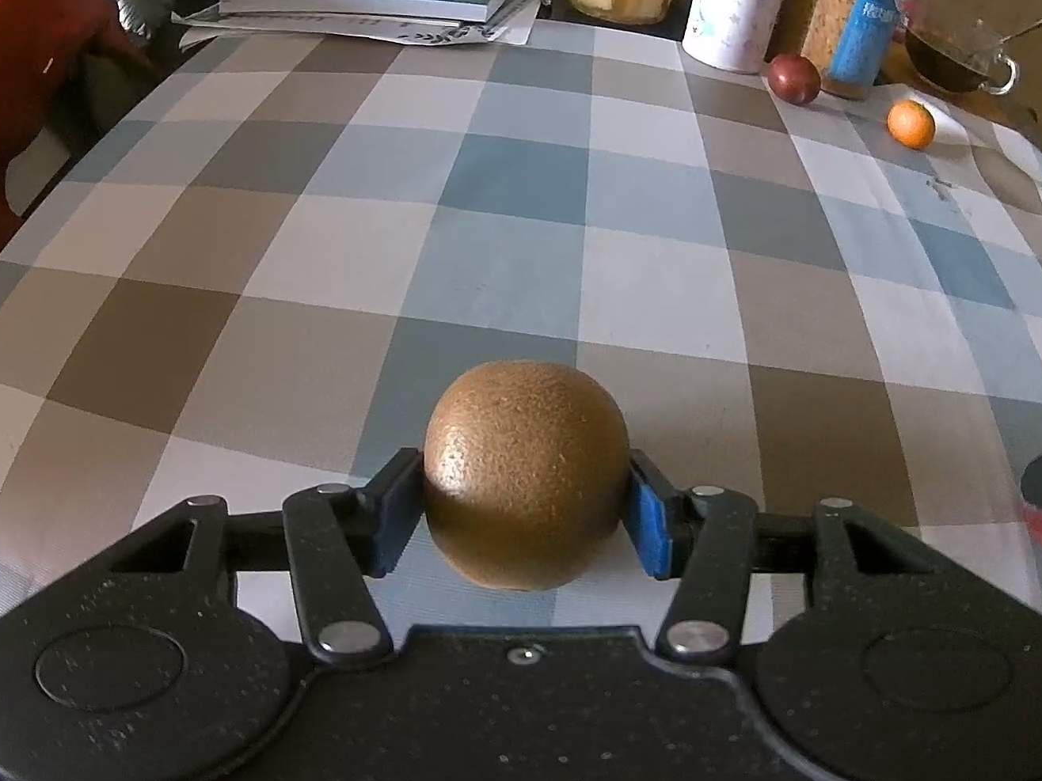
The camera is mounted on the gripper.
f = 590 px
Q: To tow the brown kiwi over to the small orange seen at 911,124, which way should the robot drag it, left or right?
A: right
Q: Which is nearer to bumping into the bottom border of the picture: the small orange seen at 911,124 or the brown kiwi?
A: the brown kiwi
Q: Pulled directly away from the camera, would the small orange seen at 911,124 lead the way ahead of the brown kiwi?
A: yes
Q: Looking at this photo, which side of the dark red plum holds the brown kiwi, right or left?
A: left
